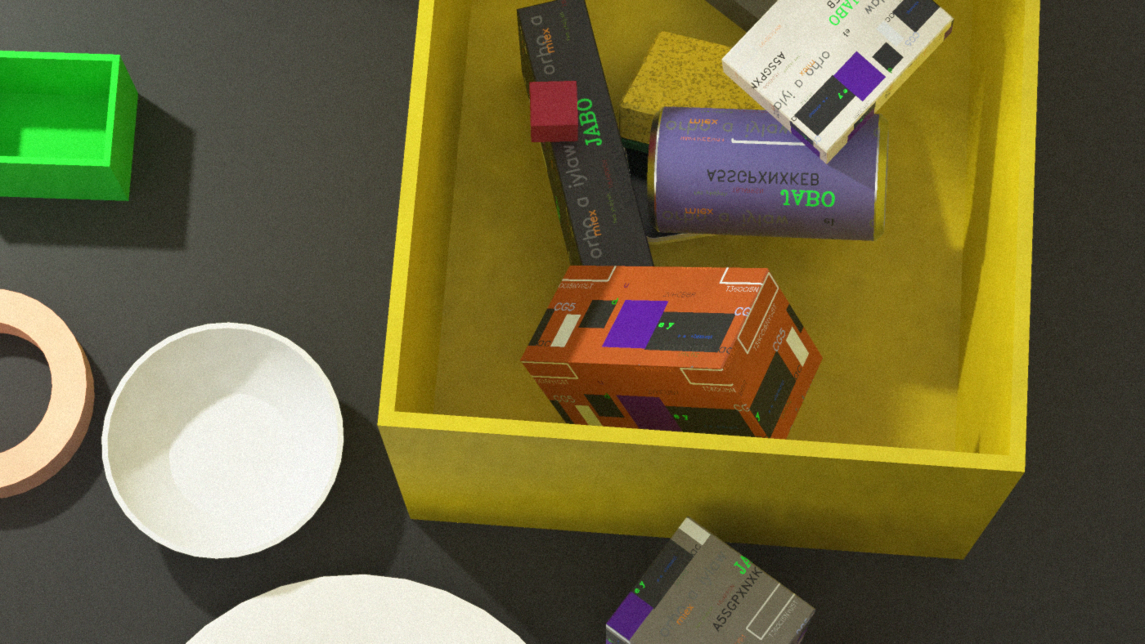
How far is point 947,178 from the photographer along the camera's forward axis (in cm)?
150.3

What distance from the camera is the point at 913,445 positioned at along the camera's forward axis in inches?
57.58

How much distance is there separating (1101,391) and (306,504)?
438 millimetres

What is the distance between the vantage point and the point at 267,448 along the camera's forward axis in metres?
1.465

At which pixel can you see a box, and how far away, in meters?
(598, 151), 1.411 meters

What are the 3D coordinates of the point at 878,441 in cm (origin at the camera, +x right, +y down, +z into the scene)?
(16.7, 6.5, 146.3)

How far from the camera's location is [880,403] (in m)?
1.469

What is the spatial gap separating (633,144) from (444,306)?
0.138 metres

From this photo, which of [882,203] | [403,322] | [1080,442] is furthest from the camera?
[1080,442]

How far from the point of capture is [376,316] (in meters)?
1.489

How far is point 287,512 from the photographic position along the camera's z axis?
4.736 ft

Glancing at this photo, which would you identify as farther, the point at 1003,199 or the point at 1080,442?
the point at 1080,442

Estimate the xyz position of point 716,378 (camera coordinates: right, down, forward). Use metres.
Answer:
(0.069, 0.027, 1.276)

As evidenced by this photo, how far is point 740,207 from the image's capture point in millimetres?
1380

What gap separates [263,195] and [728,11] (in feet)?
0.927

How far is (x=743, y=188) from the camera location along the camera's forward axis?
54.12 inches

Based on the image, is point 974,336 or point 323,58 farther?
point 323,58

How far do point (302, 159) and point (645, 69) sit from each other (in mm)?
202
